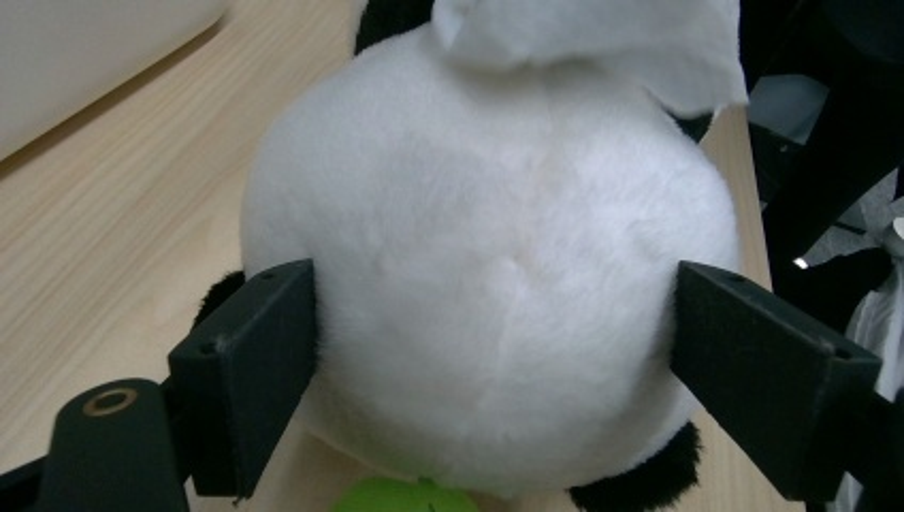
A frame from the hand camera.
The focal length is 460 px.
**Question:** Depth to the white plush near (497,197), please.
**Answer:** 79 mm

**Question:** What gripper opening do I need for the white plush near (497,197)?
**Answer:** 86 mm

